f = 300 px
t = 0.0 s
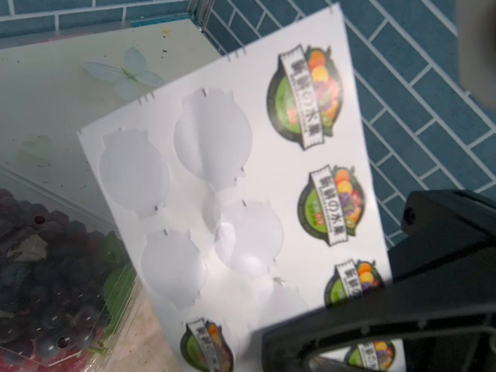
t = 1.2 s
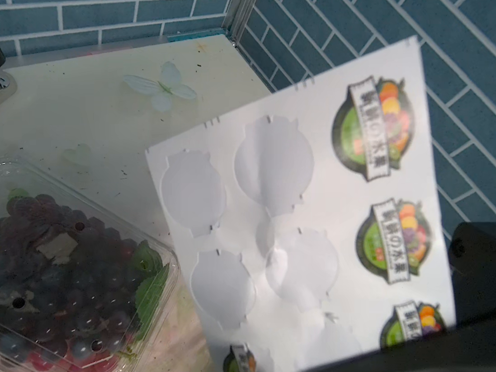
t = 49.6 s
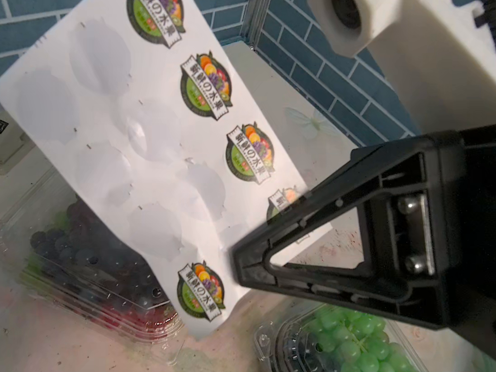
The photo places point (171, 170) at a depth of 0.13 metres.
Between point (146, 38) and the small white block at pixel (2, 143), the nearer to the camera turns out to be point (146, 38).
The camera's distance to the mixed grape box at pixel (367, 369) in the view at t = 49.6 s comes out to 0.28 metres.
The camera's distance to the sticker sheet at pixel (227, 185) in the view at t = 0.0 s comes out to 0.09 metres.
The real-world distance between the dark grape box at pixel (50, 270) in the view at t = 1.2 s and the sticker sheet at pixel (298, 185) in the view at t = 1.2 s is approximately 0.23 metres.
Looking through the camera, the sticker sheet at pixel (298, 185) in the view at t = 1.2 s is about 0.08 metres away.
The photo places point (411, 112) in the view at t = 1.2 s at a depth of 0.08 metres.
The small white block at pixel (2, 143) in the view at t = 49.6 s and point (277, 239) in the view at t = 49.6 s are 0.39 metres apart.
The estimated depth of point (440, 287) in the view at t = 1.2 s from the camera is 0.09 metres.
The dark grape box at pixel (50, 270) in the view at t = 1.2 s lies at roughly 0.23 metres from the camera.
